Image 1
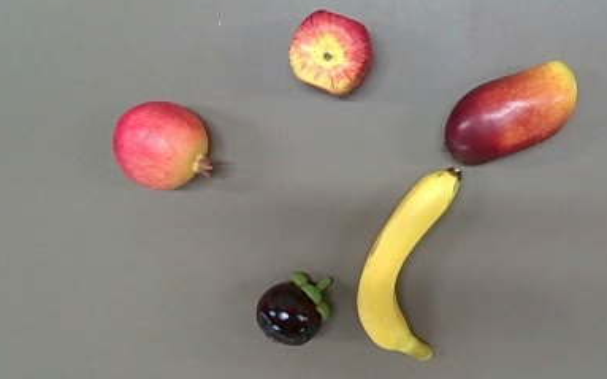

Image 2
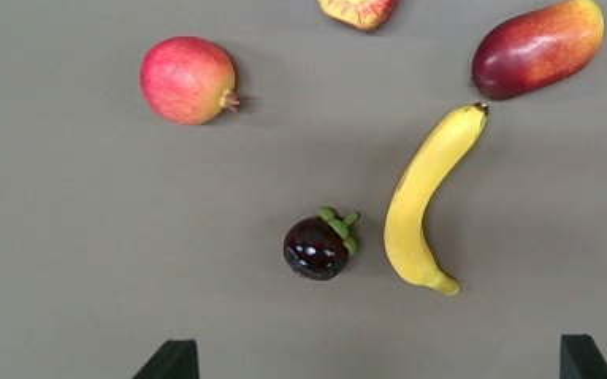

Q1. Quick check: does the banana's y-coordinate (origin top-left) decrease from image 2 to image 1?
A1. no

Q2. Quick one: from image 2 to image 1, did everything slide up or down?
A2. down

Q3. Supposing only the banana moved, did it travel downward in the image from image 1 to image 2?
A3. no

